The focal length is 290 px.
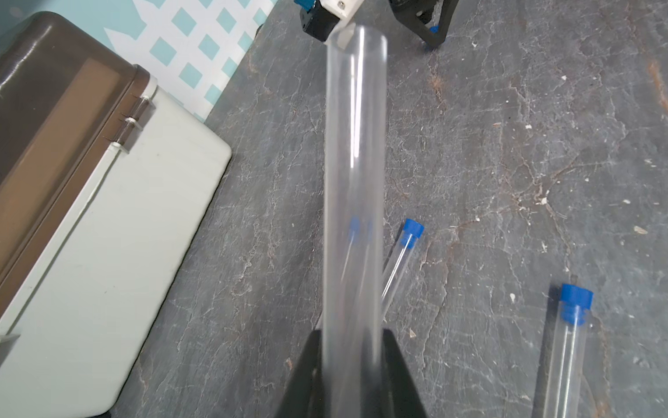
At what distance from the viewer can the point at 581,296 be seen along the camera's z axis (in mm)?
176

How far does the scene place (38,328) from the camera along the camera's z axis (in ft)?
0.884

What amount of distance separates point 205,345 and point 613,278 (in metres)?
0.348

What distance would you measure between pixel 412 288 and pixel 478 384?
0.231 feet

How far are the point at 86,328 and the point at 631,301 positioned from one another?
0.436m

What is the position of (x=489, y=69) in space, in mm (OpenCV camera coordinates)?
(155, -130, 273)

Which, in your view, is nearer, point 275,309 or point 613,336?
point 613,336

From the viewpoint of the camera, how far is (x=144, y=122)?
1.005ft

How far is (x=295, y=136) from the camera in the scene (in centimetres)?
37.3

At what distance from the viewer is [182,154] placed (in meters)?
0.348

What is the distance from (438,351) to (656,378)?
0.116m

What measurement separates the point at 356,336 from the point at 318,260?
0.721 ft

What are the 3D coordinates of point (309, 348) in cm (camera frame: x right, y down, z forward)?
(-0.6, 3.3, 7.8)

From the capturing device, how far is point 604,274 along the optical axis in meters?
0.182

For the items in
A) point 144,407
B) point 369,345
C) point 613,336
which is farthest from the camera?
point 144,407

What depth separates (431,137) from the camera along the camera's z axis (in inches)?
10.91

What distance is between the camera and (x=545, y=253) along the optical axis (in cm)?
20.2

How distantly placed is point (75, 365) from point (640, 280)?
455mm

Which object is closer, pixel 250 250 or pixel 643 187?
pixel 643 187

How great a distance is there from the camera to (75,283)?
285 millimetres

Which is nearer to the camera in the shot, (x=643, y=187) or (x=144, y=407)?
(x=643, y=187)

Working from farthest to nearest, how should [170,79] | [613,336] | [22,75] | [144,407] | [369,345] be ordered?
1. [170,79]
2. [144,407]
3. [22,75]
4. [613,336]
5. [369,345]

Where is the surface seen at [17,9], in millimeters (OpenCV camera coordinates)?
(-367, -218, 345)
